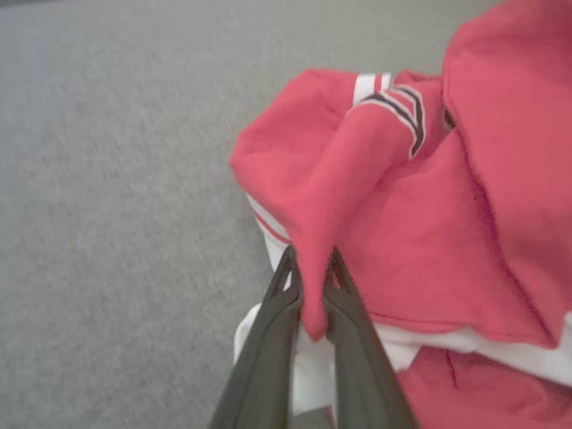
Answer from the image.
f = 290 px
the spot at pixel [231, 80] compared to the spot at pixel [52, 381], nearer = The spot at pixel [52, 381]
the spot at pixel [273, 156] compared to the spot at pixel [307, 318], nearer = The spot at pixel [307, 318]
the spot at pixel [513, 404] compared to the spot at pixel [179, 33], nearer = The spot at pixel [513, 404]
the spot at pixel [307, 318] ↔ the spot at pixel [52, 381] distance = 3.7 inches
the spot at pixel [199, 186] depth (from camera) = 5.7 inches
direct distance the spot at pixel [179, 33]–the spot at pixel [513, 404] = 10.8 inches
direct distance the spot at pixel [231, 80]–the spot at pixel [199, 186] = 3.2 inches
